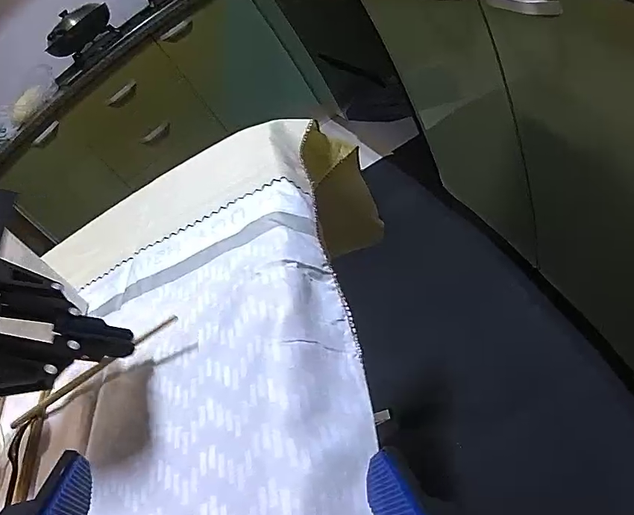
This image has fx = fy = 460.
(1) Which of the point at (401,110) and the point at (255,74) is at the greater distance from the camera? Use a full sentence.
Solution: Comparing the point at (401,110) with the point at (255,74), the object at greater depth is the point at (255,74).
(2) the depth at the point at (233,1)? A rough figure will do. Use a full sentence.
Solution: The picture puts the point at (233,1) at a depth of 1.6 m.
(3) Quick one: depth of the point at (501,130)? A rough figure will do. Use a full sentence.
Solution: The depth of the point at (501,130) is 0.8 m.
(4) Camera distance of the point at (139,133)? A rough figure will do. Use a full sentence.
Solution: The picture puts the point at (139,133) at a depth of 1.7 m.
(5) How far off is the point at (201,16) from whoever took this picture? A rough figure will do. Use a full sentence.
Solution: The distance between the lens and the point at (201,16) is 1.5 m.
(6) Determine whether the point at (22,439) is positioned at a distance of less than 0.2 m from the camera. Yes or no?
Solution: no
